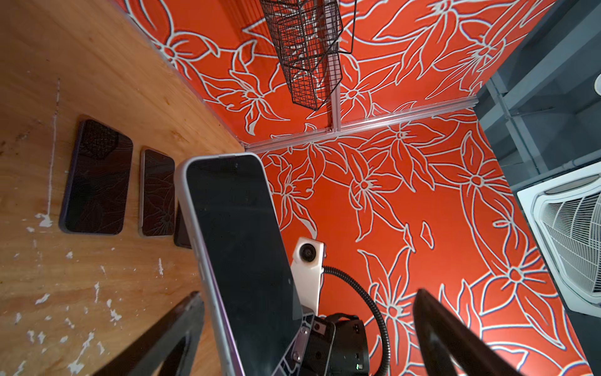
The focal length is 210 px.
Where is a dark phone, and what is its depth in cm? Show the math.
Location: (92, 213)
Endpoints: (89, 233), (109, 127)
Size in pixels = √((109 - 89)² + (233 - 127)²) = 108 px
Physical size ≈ 14.6 cm
Distance from the camera = focal length · physical size / size in pixels = 210 · 14.6 / 108 = 28.4 cm
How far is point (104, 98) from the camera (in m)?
0.33
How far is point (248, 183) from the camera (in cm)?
16.5
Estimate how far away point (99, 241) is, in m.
0.29
